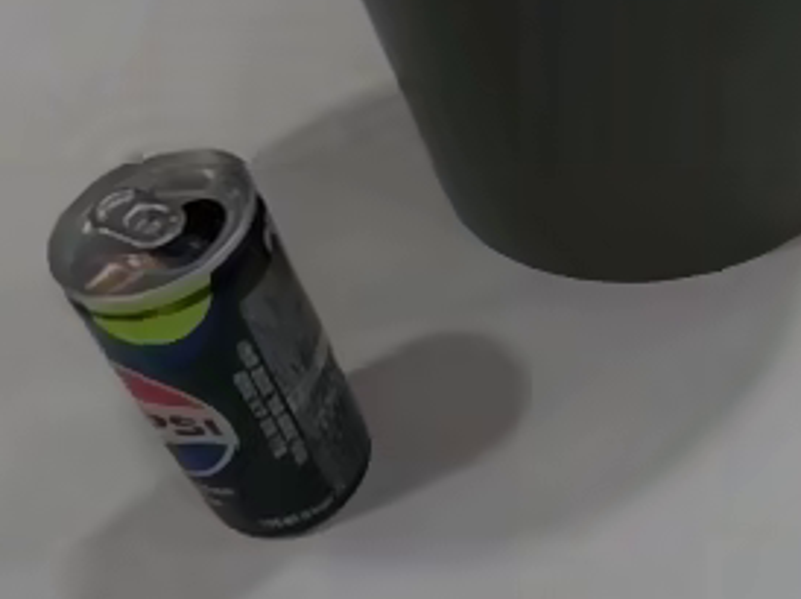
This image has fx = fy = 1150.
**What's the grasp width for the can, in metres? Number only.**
0.049

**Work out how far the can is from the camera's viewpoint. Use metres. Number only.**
0.261

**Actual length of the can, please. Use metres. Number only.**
0.113

